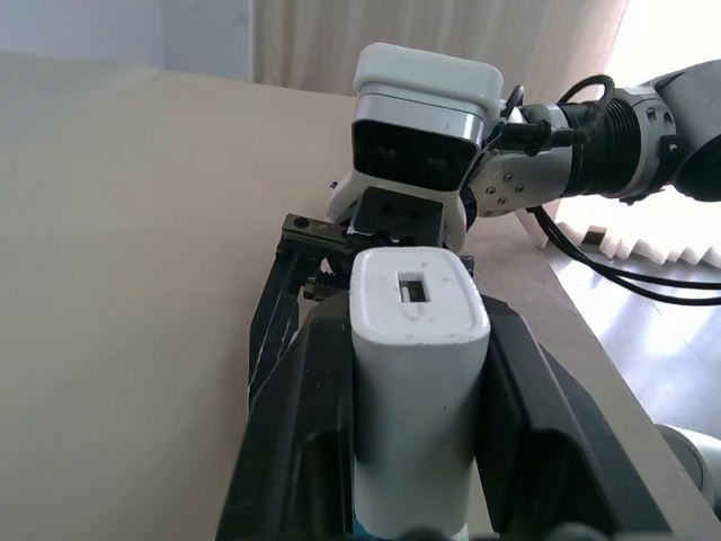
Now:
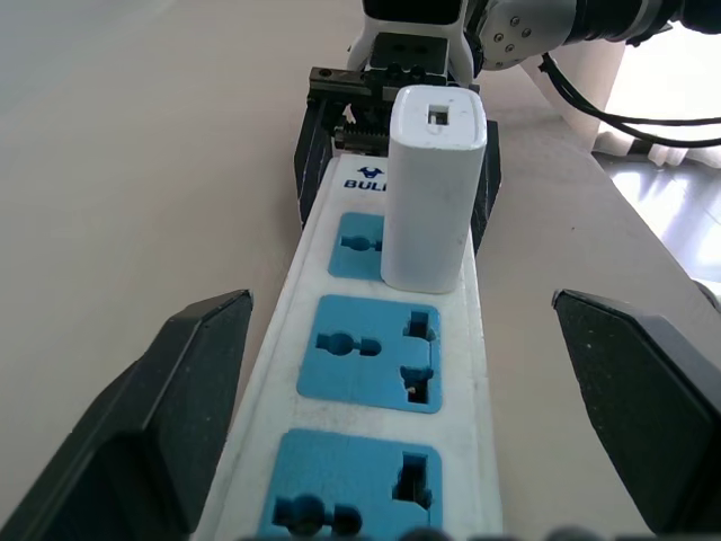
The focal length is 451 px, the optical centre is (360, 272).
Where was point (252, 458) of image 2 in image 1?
out of view
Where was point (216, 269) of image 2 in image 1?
[138, 470]
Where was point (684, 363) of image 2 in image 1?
on the gripper
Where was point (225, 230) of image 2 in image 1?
[159, 402]
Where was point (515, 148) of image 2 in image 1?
[494, 290]
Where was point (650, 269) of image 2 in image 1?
[655, 479]
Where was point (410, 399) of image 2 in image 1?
out of view
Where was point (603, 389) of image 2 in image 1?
on the gripper
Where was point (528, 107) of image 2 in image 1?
[505, 238]
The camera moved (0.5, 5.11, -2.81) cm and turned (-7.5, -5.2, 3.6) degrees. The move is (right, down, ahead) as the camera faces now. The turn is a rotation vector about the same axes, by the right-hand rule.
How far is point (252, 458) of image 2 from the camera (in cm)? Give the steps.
Same point in image 1: out of view, so can't triangulate
Estimated depth ≈ 9.3 cm
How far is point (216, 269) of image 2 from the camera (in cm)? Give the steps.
Same point in image 1: (138, 470)
Lens distortion: small
With the camera's turn undone = (138, 470) rotated by (7.5, 5.2, -3.6) degrees = (206, 408)
Shift in y = 408 - 269 = 139 px
Pixels from centre = 408 - 272 = 136 px
Depth = (focal length * move down - pixels from centre * move ahead) / shift = (451 * 5.11 - 136 * (-2.81)) / 139 = (2304.61 - (-382.16)) / 139 = 2686.77 / 139 = 19.3 cm
